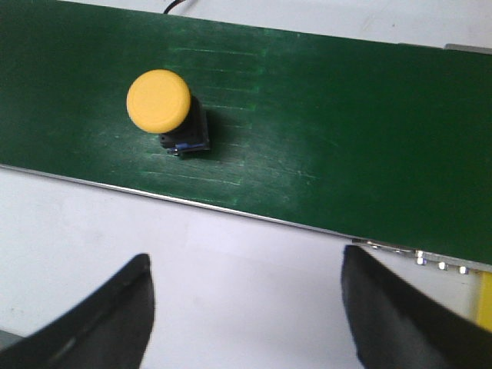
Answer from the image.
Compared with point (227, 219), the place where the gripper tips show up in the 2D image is lower.
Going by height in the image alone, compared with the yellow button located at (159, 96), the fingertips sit lower.
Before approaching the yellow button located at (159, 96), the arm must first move 5.3 cm to the left and 3.6 cm up.
